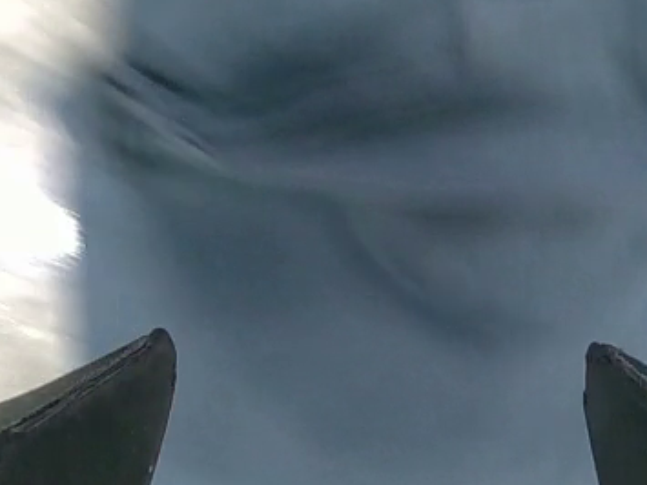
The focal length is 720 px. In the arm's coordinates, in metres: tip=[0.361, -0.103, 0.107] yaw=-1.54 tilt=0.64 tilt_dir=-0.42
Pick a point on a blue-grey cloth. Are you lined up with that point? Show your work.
Blue-grey cloth: pixel (441, 110)
Spot straight below the gripper: (300, 238)
Offset right in the image: about 0.048 m
Offset up in the image: about 0.041 m
Image right, in the arm's axes = (cos(yaw), sin(yaw)) = (cos(-1.54), sin(-1.54)) = (0.031, -1.000)
Image up, in the arm's axes = (-sin(yaw), cos(yaw)) = (1.000, 0.031)
Move = offset right * image right + offset up * image up = 0.048 * (0.031, -1.000) + 0.041 * (1.000, 0.031) = (0.042, -0.047) m
Goal = tip + move = (0.361, -0.103) + (0.042, -0.047) = (0.403, -0.150) m
Length of the move = sqrt(0.042^2 + (-0.047)^2) = 0.063 m
Lined up (within 0.02 m)? 0.063 >= 0.02, so no
